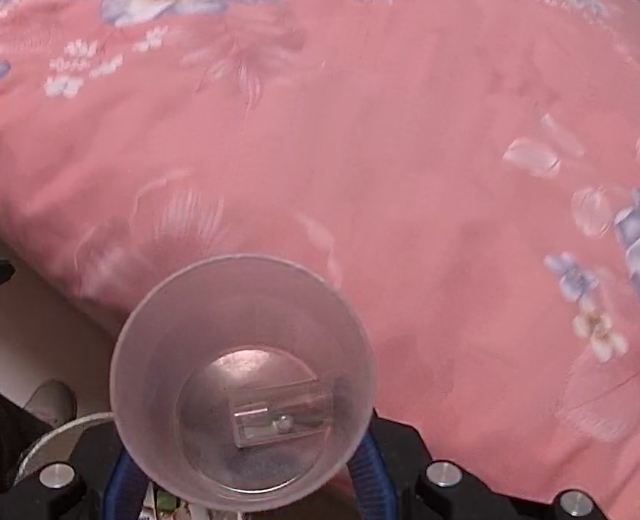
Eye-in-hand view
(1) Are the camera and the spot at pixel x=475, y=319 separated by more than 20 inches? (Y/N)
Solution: N.
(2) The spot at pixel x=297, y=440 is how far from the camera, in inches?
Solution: 4.3
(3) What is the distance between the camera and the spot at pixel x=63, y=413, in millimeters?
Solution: 613
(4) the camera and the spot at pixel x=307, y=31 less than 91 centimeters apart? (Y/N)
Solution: Y.
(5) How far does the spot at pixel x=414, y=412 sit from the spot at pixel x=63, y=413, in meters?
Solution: 0.617
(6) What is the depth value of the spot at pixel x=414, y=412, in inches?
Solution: 8.5
